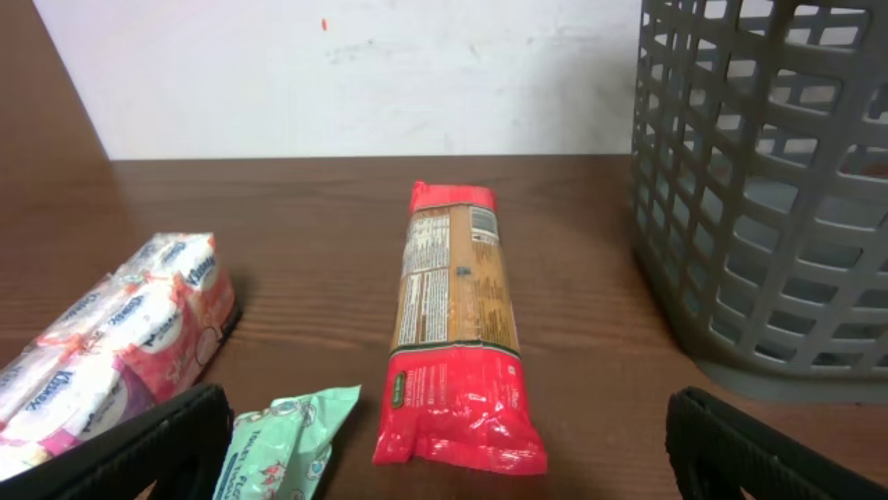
Which way, right or left in the camera's view, would the mint packet near (279, 449) move if kicked on the side turned toward the red pasta package?
Answer: Left.
Laying a cloth over one half of the frame, left or right, which half leaves the mint packet near (279, 449) covered?
Answer: Left.
